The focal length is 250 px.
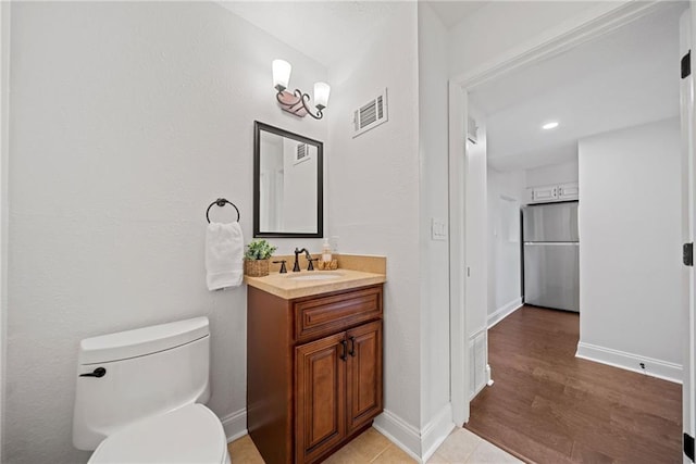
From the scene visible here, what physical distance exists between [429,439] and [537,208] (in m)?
4.36

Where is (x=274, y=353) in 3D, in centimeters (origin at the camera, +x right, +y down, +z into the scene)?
(-36, 60, 122)

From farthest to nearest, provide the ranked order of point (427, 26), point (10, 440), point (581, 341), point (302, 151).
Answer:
point (581, 341) > point (302, 151) > point (427, 26) > point (10, 440)

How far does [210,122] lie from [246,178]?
1.18 feet

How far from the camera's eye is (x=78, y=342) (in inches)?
42.6

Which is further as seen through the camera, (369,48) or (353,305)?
(369,48)

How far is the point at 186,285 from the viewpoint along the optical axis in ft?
4.42

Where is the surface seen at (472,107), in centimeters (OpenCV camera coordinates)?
(104, -104, 209)

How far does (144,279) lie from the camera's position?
1229mm

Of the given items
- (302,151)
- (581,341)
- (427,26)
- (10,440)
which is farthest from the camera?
(581,341)

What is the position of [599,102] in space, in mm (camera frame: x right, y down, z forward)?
(2090, -1074, 2076)

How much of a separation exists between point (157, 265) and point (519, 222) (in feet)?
16.9

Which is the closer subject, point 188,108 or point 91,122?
point 91,122

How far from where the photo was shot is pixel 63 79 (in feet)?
3.51

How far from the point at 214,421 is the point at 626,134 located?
13.1 feet

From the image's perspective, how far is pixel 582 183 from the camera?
272 centimetres

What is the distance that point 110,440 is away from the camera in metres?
0.90

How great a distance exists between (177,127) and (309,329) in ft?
4.14

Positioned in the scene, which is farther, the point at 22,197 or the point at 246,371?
the point at 246,371

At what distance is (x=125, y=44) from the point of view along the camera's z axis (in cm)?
121

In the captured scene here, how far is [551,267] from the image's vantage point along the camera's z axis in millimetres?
4148

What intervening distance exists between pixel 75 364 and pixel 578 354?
155 inches

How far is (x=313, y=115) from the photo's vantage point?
72.1 inches
